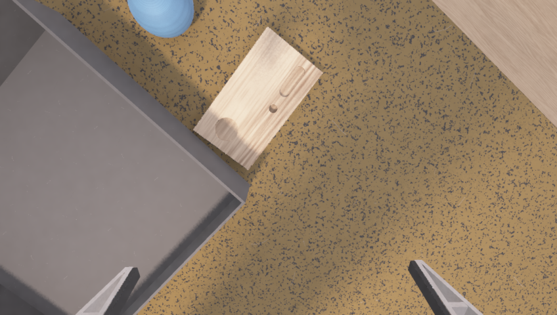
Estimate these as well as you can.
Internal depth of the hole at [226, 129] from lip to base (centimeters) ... 0.4 centimeters
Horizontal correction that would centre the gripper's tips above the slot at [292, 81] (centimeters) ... 9.3 centimeters
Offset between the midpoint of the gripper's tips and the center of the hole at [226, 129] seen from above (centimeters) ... 6.3 centimeters
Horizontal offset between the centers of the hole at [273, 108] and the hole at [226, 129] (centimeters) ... 4.7 centimeters
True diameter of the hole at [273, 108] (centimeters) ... 0.8 centimeters
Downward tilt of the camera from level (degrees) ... 80 degrees
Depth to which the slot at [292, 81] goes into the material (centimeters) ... 0.3 centimeters
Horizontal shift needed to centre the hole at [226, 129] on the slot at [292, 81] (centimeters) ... 7.4 centimeters
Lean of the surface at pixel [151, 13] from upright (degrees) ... 54 degrees
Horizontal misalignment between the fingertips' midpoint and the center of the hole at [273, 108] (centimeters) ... 6.7 centimeters
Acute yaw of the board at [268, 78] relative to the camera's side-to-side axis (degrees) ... 52 degrees
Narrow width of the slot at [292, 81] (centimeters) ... 1.0 centimeters
